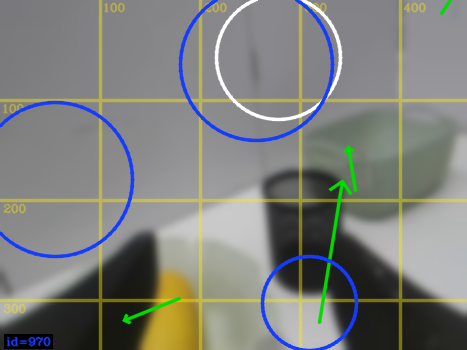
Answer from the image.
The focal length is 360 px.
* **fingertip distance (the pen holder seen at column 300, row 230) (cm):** 23
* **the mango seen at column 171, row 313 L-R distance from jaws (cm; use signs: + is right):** -5
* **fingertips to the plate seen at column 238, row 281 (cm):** 23
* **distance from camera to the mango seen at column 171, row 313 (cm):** 29
